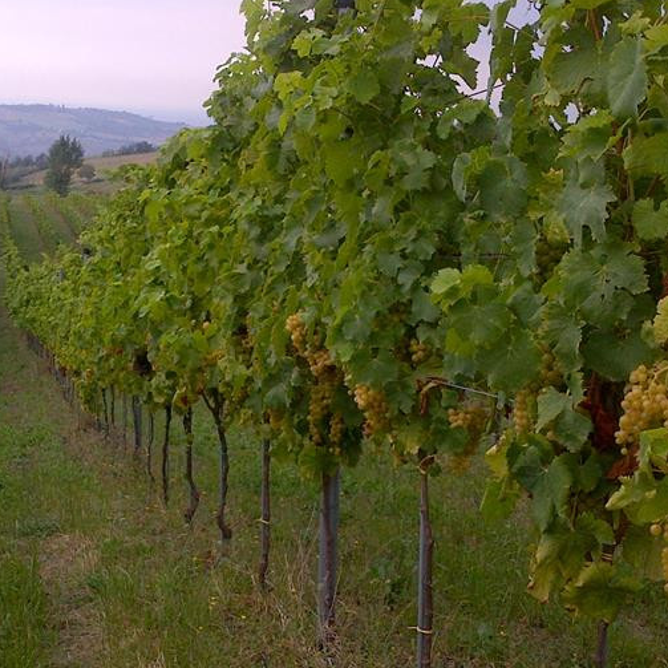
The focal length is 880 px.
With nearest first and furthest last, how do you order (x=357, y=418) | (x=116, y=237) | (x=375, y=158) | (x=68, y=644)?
(x=375, y=158), (x=357, y=418), (x=68, y=644), (x=116, y=237)

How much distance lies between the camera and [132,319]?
8197 millimetres

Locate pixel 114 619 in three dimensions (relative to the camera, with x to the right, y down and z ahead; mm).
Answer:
(-1431, 1866, 5626)

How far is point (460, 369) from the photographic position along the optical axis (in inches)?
126

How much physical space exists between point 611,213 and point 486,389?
1.19 metres

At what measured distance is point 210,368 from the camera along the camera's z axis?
6.54 m

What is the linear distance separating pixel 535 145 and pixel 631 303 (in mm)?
838

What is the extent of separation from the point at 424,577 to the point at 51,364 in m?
25.4

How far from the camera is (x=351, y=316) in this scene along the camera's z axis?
12.0 ft

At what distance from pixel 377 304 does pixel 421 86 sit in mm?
937

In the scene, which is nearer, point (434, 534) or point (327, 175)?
point (327, 175)

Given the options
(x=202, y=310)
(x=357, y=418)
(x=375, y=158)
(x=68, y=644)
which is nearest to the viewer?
(x=375, y=158)

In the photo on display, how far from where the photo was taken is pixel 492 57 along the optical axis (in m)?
2.93

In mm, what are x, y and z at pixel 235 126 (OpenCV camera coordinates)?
(-642, -1343, 5772)

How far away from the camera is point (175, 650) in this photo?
16.2 feet

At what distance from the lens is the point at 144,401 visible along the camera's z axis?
881cm

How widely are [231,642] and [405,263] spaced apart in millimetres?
2798

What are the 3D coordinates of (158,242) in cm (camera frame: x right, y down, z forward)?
(-158, -82, 790)

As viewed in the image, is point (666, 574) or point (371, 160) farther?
point (371, 160)

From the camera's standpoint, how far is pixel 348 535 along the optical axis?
7.47 metres

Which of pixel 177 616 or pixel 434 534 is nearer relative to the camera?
pixel 177 616

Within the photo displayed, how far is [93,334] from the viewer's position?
34.2ft

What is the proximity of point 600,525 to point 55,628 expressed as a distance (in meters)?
4.47
